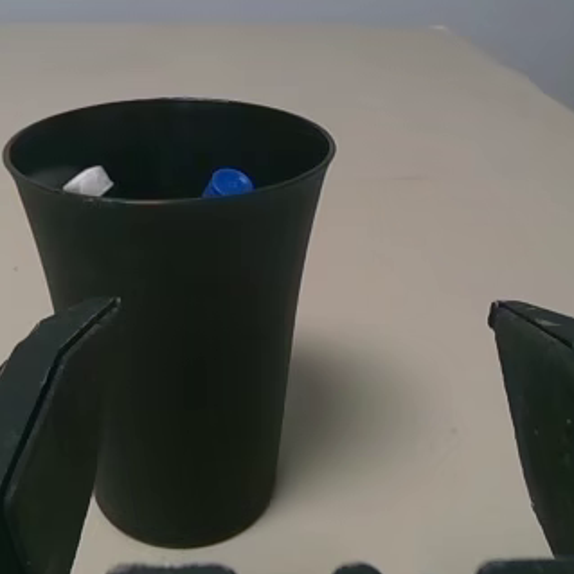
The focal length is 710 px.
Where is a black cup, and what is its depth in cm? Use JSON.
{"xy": [202, 270], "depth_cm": 16.0}
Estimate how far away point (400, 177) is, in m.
0.484
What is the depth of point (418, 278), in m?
0.357
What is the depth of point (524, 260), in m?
0.377
